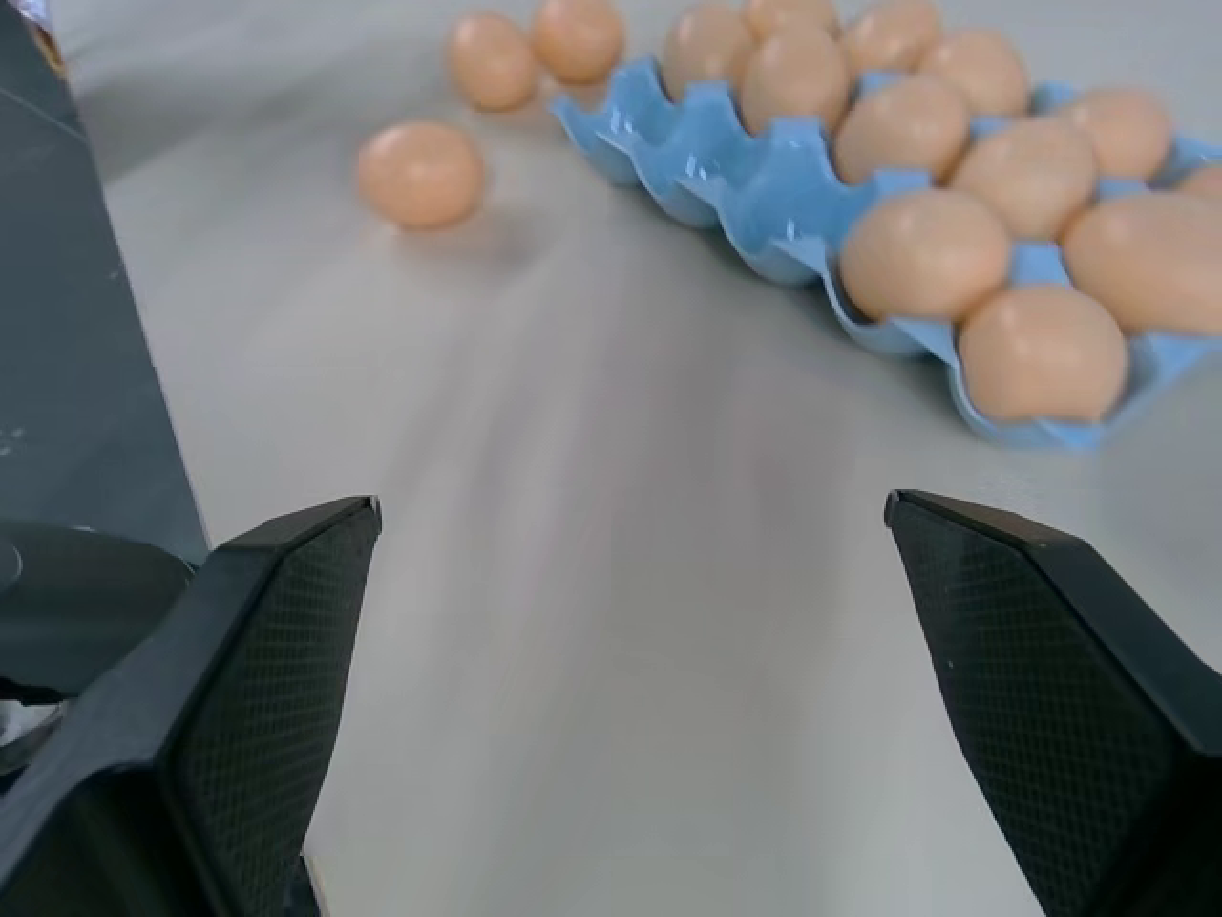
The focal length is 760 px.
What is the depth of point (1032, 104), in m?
0.267
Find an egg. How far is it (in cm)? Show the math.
Position in the image: (927, 253)
Edge pixels: (841, 252), (1009, 256)
Size in pixels = sqrt((1009 - 841)^2 + (256 - 252)^2) = 168 px
Physical size: about 4.5 cm
Depth = focal length * physical size / size in pixels = 760 * 4.5 / 168 = 20.4 cm
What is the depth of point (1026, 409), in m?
0.192
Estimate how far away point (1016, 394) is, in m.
0.192
